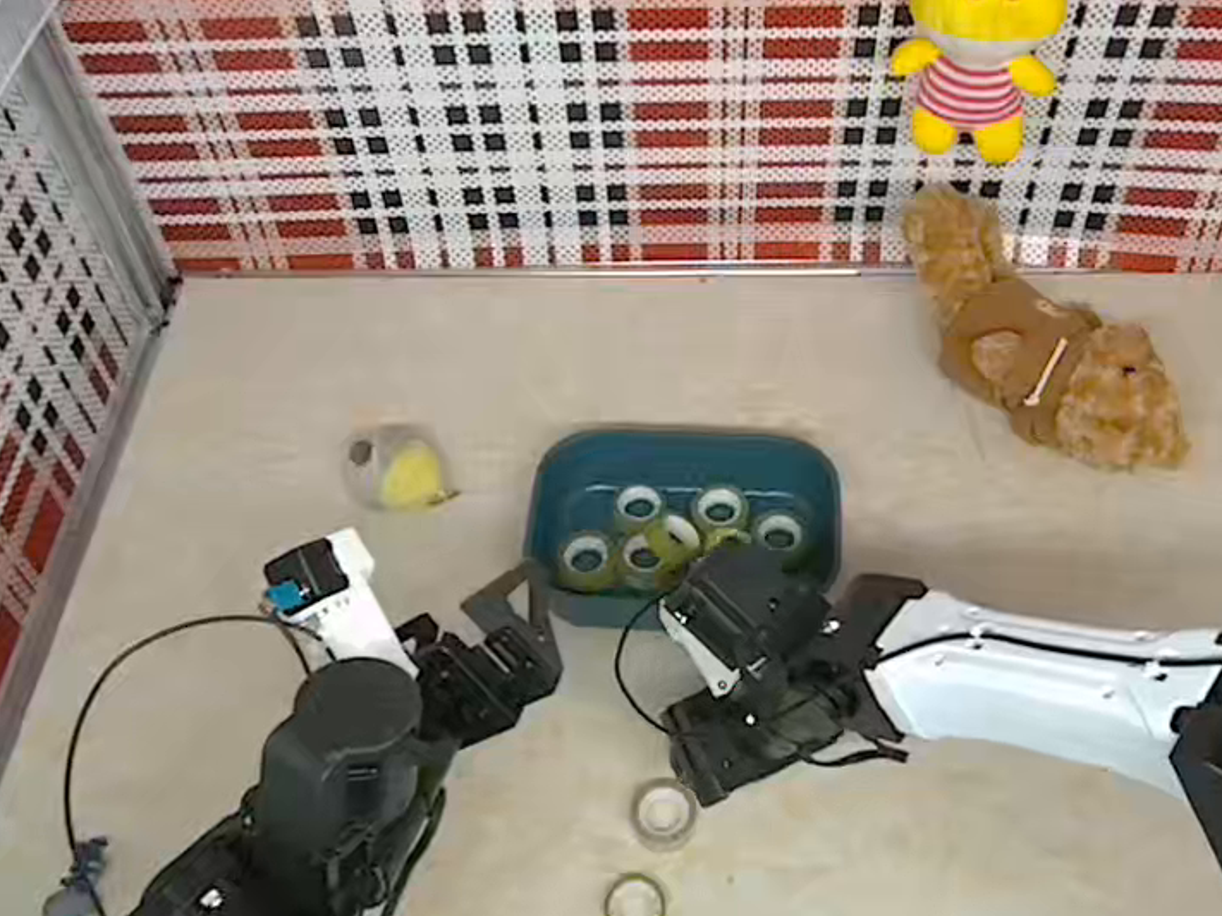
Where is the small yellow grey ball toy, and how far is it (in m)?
(406, 468), 1.028 m
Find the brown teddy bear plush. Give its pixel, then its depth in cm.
(1073, 382), 104.3 cm
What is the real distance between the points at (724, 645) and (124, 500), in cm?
62.1
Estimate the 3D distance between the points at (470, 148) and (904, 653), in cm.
74.2
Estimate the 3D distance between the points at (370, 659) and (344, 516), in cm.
49.0
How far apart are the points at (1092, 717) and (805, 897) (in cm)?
39.8
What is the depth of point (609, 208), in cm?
124.9
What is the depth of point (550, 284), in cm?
128.0
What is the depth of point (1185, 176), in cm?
120.9
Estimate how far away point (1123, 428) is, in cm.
100.9
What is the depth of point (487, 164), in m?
1.20
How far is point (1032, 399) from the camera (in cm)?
104.1
